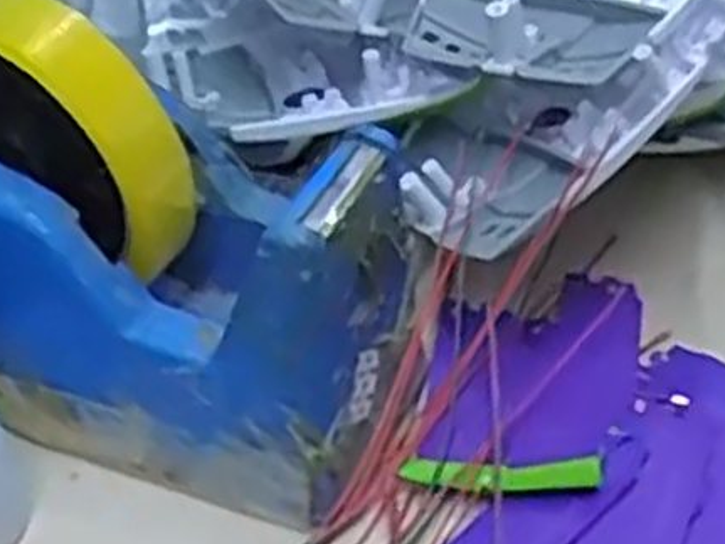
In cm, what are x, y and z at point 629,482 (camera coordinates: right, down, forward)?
(7.2, 5.7, 34.2)

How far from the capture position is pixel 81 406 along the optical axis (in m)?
0.353

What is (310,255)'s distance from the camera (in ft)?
0.986

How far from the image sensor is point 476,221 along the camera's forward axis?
1.250 feet

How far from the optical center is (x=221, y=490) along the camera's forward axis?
351 millimetres

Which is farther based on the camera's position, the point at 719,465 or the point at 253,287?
the point at 719,465

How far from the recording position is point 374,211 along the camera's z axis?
32.7 centimetres

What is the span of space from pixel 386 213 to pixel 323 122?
0.067m

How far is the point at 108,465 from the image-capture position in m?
0.360

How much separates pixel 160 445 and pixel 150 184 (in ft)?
0.244

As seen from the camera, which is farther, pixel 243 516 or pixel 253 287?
pixel 243 516

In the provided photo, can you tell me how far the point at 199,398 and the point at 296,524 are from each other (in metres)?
0.046

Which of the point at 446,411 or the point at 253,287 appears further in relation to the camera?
the point at 446,411

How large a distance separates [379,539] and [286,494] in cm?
2.7

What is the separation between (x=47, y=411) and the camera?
0.360 metres

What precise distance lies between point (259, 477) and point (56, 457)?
0.212ft

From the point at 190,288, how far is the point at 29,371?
0.060 meters

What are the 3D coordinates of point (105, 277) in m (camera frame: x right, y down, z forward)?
(-0.068, 0.001, 0.331)

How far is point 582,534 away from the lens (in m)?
0.329

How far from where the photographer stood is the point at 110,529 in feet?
1.138

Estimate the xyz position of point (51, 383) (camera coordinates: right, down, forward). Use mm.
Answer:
(-88, 31, 354)
